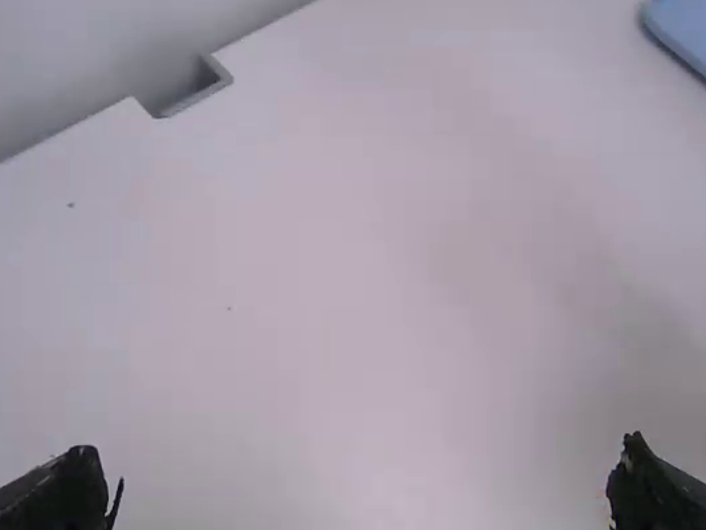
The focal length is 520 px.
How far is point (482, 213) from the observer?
0.36 m

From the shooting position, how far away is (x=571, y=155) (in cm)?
39.7

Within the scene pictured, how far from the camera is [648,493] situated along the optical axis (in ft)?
0.27

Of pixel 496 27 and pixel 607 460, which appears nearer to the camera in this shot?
pixel 607 460

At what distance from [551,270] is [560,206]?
2.16 inches

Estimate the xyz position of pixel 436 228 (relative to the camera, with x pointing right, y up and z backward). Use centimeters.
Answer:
(5.6, 2.4, -35.2)

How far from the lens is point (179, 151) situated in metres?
0.35

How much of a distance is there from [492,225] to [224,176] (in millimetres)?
185

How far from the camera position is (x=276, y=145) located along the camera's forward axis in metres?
0.36

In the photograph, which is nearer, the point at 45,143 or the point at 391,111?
the point at 45,143

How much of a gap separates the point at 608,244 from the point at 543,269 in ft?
0.19

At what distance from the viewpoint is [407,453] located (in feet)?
0.93

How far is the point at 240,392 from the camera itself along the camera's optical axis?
28.8 cm

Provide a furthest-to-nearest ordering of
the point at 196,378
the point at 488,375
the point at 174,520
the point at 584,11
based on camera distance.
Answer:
the point at 584,11 > the point at 488,375 > the point at 196,378 > the point at 174,520

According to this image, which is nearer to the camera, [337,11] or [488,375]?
[488,375]

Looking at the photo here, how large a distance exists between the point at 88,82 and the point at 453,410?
327mm

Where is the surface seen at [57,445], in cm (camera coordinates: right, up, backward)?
(-15.4, -9.4, -26.3)

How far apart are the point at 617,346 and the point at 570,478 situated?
94 mm

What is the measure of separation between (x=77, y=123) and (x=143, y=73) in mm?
66

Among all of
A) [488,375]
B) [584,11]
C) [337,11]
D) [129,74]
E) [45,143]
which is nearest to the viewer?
[488,375]

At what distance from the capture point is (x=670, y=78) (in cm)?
45.1

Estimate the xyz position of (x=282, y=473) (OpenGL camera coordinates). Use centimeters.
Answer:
(-3.8, -11.2, -27.2)

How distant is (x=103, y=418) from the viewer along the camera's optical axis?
0.893 ft
